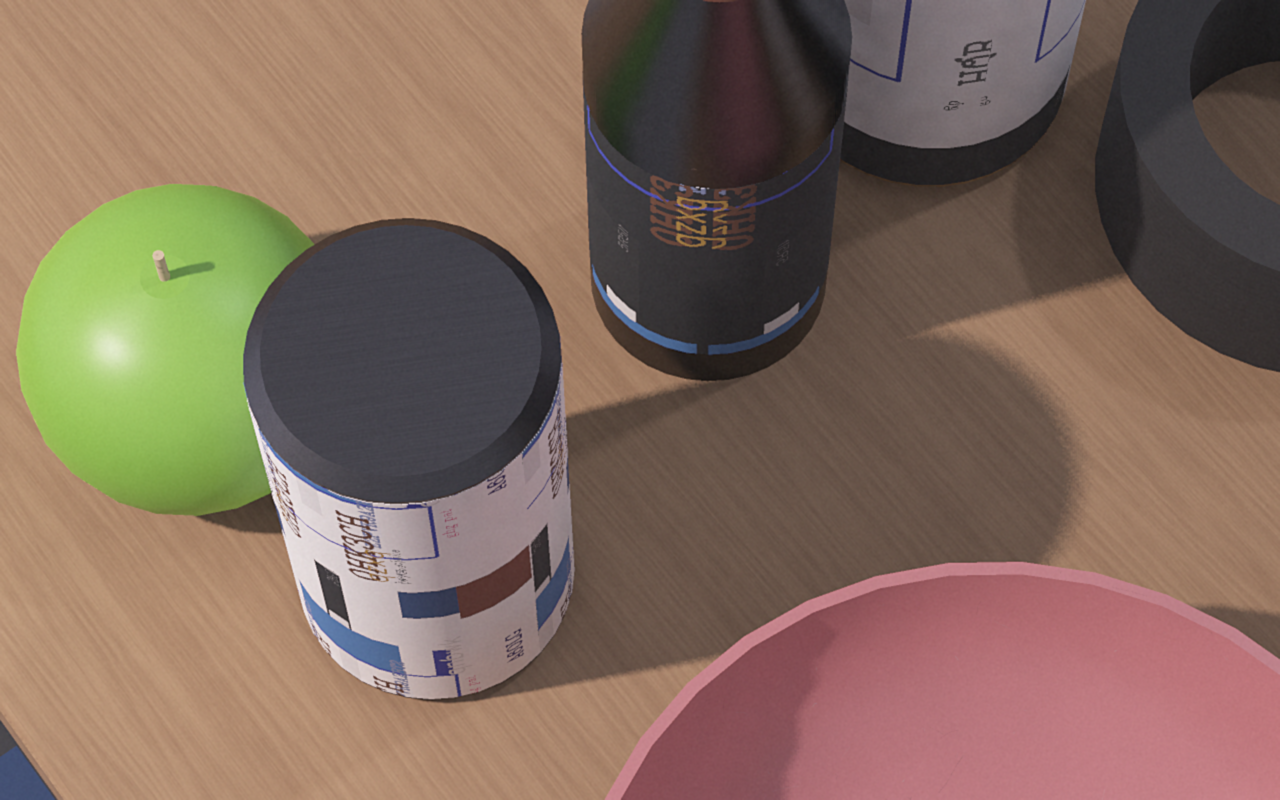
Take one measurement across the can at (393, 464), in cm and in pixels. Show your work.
Real size ≈ 6.4 cm
Edges: (273, 495), (565, 422)
Size in the image = √((565 - 273)² + (495 - 422)²) = 301 px
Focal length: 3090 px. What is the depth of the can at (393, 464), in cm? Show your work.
Distance = focal length · real size / size in the image = 3090 · 6.4 / 301 = 65.7 cm
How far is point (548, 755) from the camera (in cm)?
72.5
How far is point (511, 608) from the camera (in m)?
0.693
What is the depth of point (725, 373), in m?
0.764
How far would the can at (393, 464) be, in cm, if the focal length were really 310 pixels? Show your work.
Distance = focal length · real size / size in the image = 310 · 6.4 / 301 = 6.6 cm
